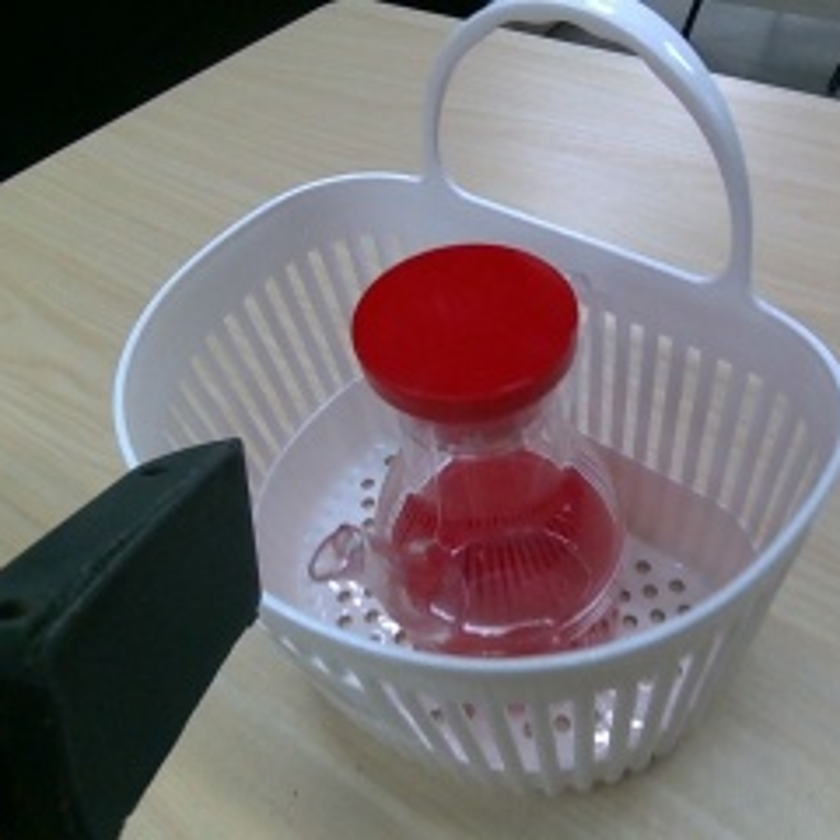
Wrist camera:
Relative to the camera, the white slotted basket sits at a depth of 7.5 inches.
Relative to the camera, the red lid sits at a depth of 5.6 inches.
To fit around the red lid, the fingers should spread 1.6 inches.
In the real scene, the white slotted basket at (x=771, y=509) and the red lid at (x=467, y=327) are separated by 3.7 inches, point to point.
